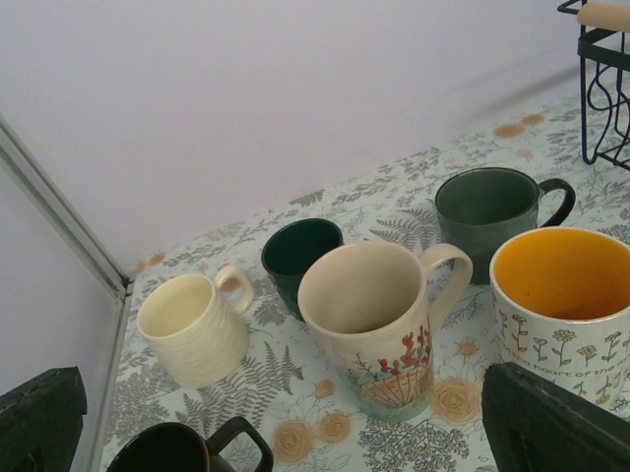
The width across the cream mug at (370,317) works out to 0.10 m.
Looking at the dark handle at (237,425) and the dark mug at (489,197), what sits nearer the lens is the dark handle.
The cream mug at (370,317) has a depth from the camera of 0.36 m.
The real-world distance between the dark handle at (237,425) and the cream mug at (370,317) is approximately 0.14 m.
